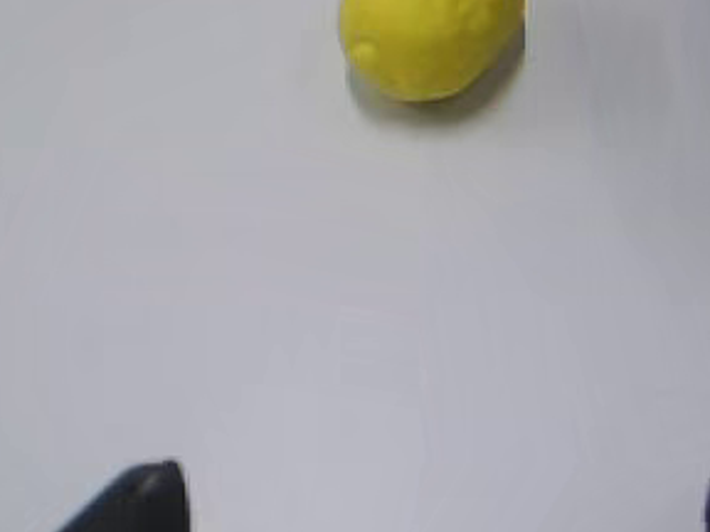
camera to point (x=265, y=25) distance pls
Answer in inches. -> 19.0
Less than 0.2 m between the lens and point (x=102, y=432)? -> no
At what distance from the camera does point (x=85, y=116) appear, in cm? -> 46.3
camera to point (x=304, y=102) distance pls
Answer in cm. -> 46.2
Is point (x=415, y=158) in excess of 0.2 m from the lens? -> yes
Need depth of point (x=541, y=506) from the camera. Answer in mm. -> 379
